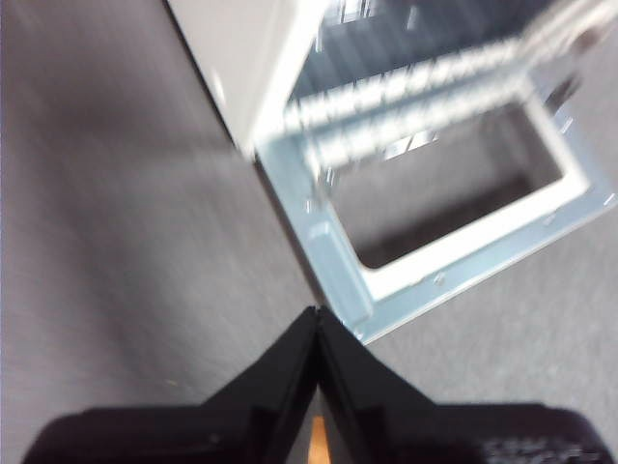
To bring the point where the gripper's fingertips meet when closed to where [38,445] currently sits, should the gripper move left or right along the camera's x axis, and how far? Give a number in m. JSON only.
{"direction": "left", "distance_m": 0.035}

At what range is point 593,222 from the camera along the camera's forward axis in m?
0.439

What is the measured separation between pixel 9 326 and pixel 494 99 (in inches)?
15.69

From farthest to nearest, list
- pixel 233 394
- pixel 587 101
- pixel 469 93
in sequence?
pixel 587 101, pixel 469 93, pixel 233 394

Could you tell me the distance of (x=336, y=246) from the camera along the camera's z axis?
0.301m

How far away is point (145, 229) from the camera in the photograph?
31.2 centimetres

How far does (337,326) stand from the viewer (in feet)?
0.375

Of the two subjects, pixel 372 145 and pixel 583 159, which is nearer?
pixel 372 145

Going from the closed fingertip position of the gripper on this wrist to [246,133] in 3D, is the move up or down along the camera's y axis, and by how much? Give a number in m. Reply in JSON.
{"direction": "up", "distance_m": 0.096}

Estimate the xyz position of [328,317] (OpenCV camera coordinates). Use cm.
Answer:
(0.3, 2.3, 12.0)

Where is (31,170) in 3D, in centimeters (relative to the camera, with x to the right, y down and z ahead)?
(-19.3, -4.2, 29.8)

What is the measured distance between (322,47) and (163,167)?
0.477ft

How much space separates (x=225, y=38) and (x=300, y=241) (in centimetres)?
13.1

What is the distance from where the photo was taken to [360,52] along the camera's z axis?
1.077 ft

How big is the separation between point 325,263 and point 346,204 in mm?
83

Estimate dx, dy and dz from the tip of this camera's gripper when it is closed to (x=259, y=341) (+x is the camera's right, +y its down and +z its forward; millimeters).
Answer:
(-43, 50, 196)

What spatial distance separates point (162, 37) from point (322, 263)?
22.1cm

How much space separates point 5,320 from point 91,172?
0.110 meters

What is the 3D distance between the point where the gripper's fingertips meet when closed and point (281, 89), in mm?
170

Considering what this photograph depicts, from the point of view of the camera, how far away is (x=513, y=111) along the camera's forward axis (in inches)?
17.22

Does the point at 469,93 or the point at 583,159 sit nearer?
the point at 469,93

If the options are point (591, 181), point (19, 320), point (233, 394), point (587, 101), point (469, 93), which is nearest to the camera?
point (233, 394)

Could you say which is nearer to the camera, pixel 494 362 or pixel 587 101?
pixel 494 362

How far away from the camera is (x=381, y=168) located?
0.380 meters

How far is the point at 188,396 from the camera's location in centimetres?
29.8

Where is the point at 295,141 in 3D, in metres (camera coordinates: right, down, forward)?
(-0.014, -0.064, 0.309)

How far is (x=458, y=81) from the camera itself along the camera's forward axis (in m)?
0.360
